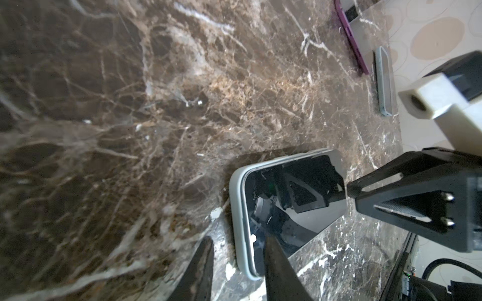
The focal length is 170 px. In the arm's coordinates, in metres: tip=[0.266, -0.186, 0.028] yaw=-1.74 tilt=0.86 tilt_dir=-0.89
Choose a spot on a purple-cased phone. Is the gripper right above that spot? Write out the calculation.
Purple-cased phone: pixel (340, 13)
Going straight down, the gripper lands at: (216, 237)
Offset right in the image ≈ 0.219 m
Offset up in the image ≈ 0.280 m
Image right, in the arm's axes = (cos(yaw), sin(yaw)) = (cos(-1.74), sin(-1.74)) = (-0.168, -0.986)
Image up, in the arm's axes = (-sin(yaw), cos(yaw)) = (0.986, -0.168)
Move = offset right × image right + offset up × image up = 0.219 × (-0.168, -0.986) + 0.280 × (0.986, -0.168) = (0.239, -0.263) m
Goal = tip + move = (0.266, -0.186) + (0.239, -0.263) = (0.505, -0.449) m
Distance to move = √(0.239² + (-0.263)²) = 0.355 m
Lined up (within 0.02 m)? 0.355 ≥ 0.02, so no
